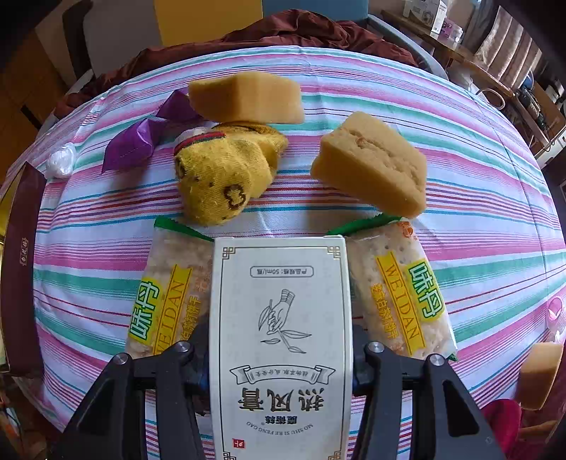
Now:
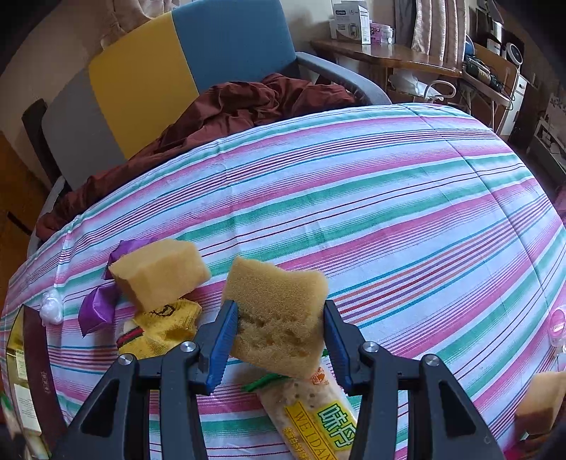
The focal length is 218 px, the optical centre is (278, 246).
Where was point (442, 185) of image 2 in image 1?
[486, 152]
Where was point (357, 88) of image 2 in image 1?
[423, 60]
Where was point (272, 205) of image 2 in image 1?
[357, 99]
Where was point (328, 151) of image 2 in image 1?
[403, 86]
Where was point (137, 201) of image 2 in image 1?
[202, 69]
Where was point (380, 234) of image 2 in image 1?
[443, 154]
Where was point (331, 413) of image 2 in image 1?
[420, 272]
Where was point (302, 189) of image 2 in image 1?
[383, 100]
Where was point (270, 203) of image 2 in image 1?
[356, 97]
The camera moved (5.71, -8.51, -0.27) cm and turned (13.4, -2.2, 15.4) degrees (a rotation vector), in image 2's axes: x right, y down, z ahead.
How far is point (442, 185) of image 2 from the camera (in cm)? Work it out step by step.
Match in image 1: (486, 152)
Lens distortion: too large to triangulate
Depth: about 19.0 cm
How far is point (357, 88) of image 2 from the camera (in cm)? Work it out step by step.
Match in image 1: (423, 60)
Lens distortion: too large to triangulate
Depth: about 36.7 cm
